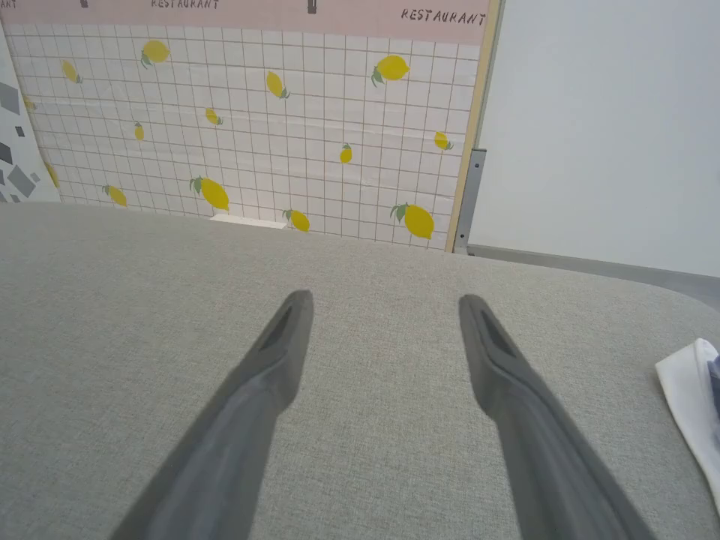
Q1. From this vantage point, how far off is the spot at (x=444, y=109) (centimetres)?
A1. Roughly 79.9 cm.

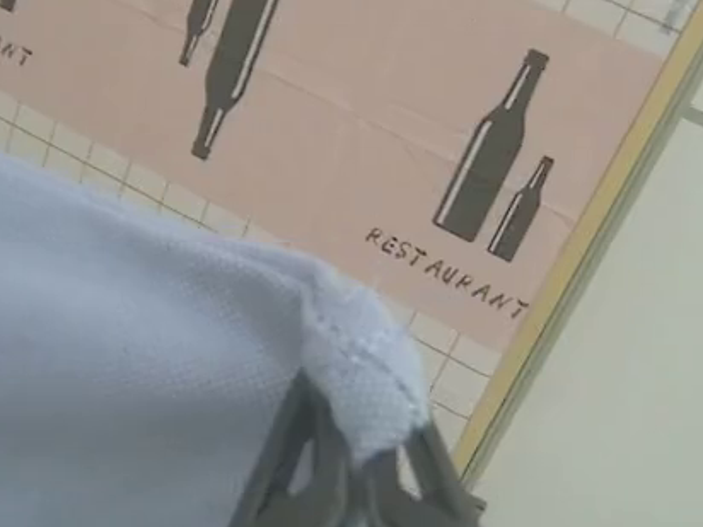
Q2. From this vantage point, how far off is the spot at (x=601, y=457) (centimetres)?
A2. Roughly 95.2 cm.

